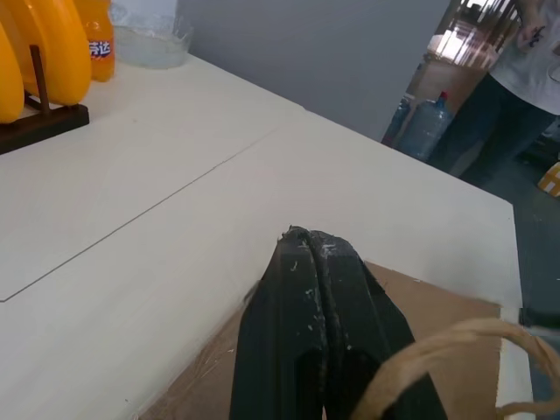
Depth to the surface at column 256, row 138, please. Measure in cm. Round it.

54

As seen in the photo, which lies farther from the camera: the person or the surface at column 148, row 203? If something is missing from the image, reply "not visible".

person

